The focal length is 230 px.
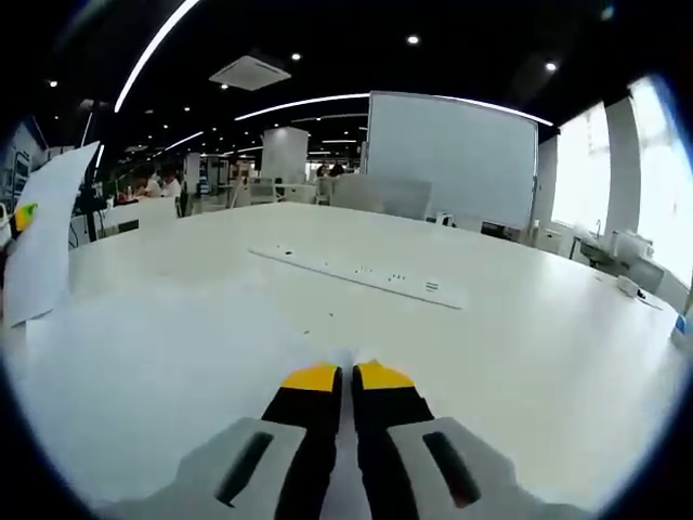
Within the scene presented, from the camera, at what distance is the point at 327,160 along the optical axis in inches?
181.33

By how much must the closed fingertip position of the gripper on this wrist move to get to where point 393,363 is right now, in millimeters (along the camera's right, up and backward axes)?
(20, -12, -13)

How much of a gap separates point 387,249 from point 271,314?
25.8cm

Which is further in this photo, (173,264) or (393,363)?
(173,264)

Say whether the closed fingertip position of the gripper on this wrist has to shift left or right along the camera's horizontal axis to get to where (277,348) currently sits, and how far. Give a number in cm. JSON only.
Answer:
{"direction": "left", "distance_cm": 5.9}

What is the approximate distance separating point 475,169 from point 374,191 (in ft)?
1.72

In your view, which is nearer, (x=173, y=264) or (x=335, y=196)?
(x=173, y=264)

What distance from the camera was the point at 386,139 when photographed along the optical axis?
98.6 cm

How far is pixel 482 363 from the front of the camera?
0.14 meters

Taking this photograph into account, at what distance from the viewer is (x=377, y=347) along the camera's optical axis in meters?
0.16

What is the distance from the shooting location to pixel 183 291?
194 mm

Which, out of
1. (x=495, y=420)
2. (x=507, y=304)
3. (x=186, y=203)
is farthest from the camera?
(x=186, y=203)

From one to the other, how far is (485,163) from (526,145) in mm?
285

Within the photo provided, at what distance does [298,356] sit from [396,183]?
0.87m

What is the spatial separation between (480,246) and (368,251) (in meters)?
0.33

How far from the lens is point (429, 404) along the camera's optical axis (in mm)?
107

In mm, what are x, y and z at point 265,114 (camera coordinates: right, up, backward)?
(-1787, 3292, -4015)

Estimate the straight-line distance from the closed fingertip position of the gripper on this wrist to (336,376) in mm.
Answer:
37

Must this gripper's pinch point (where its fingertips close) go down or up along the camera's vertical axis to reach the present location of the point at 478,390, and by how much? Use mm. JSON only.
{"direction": "down", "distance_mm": 27}

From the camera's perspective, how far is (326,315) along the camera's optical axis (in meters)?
0.19

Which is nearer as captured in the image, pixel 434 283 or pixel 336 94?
pixel 434 283

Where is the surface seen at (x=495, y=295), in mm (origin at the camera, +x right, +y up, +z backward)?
(193, -41, -249)

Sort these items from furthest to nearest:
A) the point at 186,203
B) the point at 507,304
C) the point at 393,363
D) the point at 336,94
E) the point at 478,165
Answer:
the point at 336,94 → the point at 186,203 → the point at 478,165 → the point at 507,304 → the point at 393,363

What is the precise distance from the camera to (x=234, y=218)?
0.58 m

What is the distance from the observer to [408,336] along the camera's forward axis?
0.17 meters

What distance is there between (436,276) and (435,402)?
8.16 inches

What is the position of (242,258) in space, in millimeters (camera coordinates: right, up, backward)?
(-149, 7, -300)
